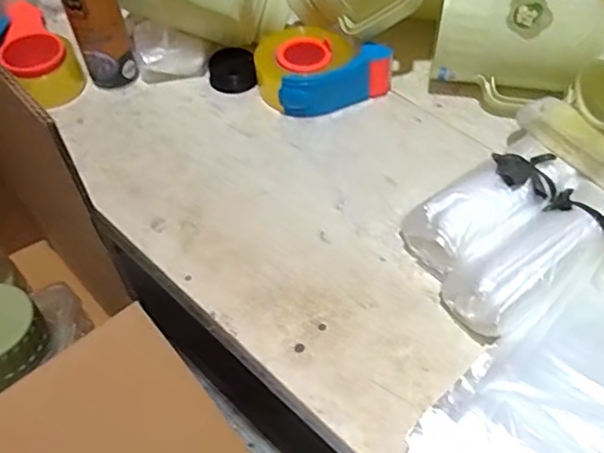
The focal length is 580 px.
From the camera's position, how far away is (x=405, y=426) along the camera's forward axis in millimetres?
508

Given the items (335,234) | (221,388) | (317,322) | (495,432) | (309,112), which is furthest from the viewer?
(221,388)

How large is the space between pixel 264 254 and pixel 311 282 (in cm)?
6.3

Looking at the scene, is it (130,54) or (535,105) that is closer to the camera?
(535,105)

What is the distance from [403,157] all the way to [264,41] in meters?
0.247

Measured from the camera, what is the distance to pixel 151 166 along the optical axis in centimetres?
72.9

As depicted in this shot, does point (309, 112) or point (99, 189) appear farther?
point (309, 112)

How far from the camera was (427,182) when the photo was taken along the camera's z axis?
0.699 metres

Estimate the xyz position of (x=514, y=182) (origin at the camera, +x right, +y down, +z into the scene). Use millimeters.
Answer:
(232, -48, 620)

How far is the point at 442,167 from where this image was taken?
716mm

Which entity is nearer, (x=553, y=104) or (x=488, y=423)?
(x=488, y=423)

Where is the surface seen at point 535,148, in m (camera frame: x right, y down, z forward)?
(0.272, -0.091, 0.664)

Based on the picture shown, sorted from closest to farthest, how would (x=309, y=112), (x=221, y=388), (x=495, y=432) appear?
(x=495, y=432), (x=309, y=112), (x=221, y=388)

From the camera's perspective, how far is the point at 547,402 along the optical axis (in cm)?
49.6

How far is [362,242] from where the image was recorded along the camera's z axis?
643mm

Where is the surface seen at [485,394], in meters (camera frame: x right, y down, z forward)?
(0.165, 0.151, 0.506)

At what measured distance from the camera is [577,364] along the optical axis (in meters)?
0.514

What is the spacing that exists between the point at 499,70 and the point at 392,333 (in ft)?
1.304

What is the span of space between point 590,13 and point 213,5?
477 mm

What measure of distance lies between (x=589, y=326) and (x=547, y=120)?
0.853 ft

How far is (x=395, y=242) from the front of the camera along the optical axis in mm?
640

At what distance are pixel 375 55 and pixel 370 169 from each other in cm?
16.0

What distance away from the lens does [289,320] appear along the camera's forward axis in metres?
0.584
